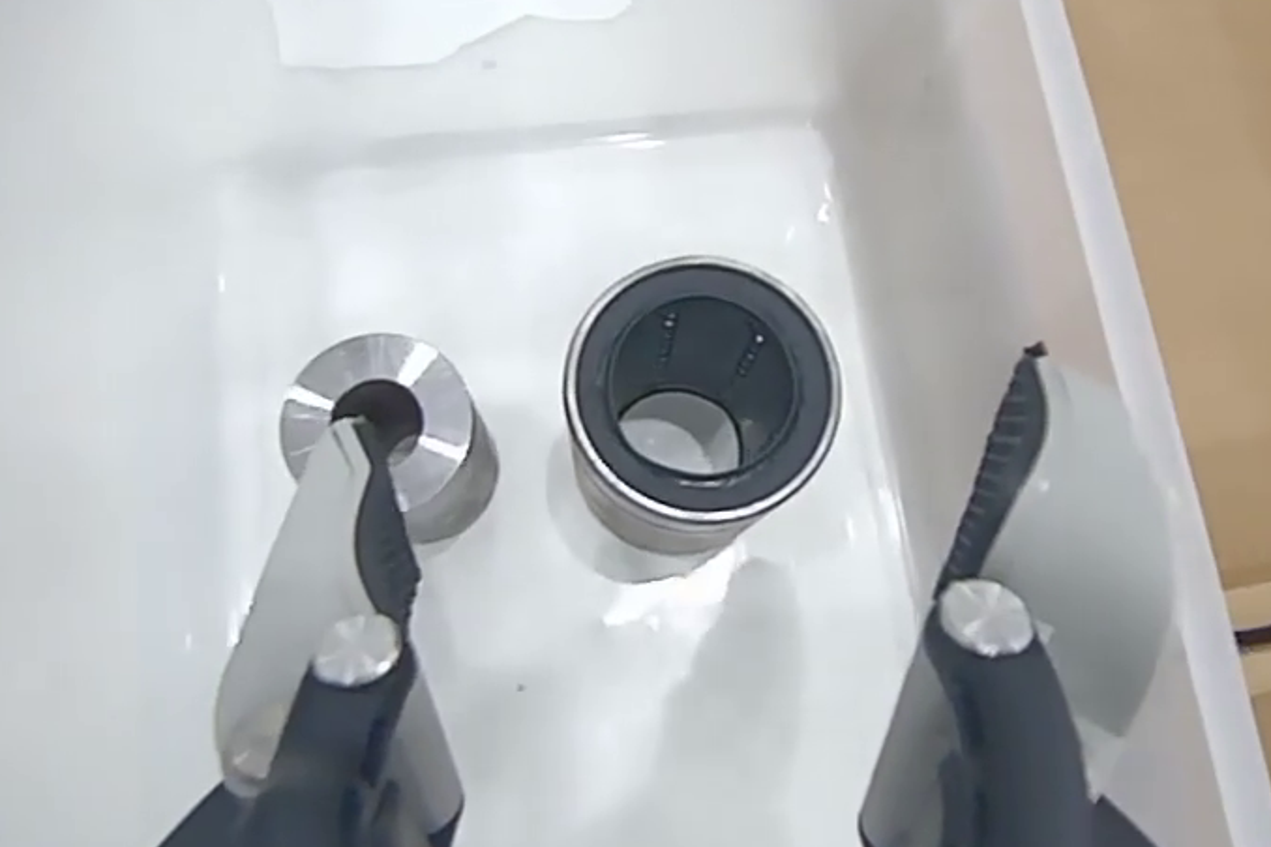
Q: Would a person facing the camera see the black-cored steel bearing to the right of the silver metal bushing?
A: No.
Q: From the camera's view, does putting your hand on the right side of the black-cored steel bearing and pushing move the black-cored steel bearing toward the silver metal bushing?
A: Yes.
